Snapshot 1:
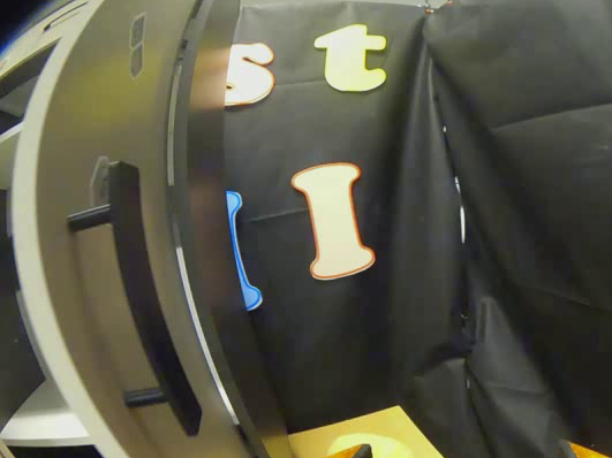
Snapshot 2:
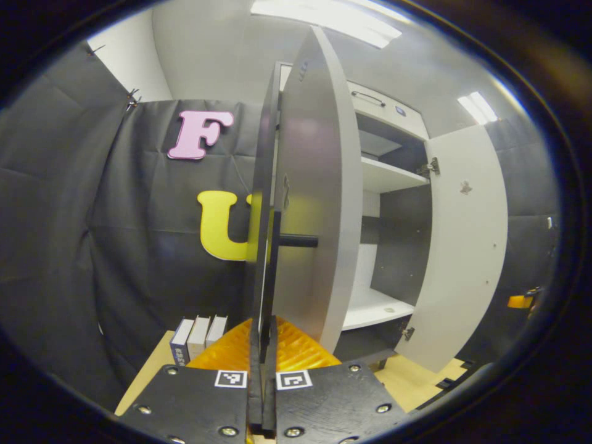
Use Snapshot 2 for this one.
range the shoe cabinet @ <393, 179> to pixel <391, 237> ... 26.0 cm
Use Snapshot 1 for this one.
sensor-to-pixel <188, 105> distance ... 36.5 cm
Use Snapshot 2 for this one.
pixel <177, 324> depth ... 62.8 cm
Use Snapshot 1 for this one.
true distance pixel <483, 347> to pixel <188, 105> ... 92.0 cm
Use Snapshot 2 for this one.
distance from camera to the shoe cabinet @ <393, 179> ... 55.1 cm
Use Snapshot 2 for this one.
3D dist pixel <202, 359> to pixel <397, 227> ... 73.4 cm
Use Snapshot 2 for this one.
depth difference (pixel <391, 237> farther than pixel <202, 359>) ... 61.6 cm
